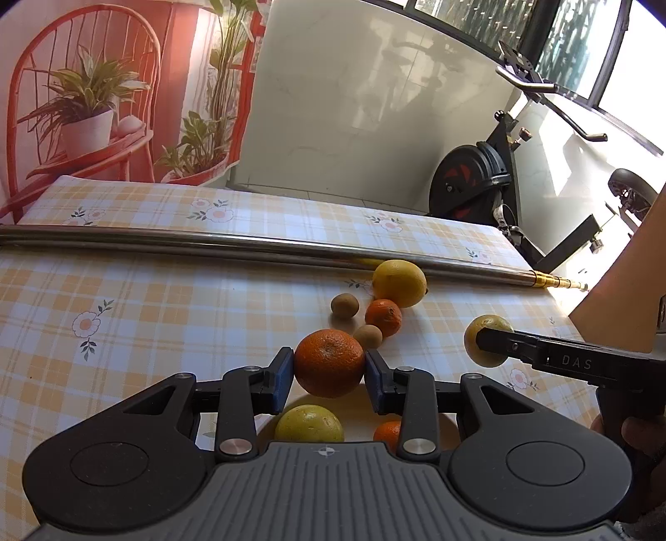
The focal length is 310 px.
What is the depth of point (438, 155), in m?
1.476
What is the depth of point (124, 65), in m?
0.439
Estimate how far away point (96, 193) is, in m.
0.366
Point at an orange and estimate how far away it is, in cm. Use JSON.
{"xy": [329, 361], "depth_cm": 12.9}
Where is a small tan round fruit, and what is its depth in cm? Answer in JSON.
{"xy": [345, 307], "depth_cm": 31.4}
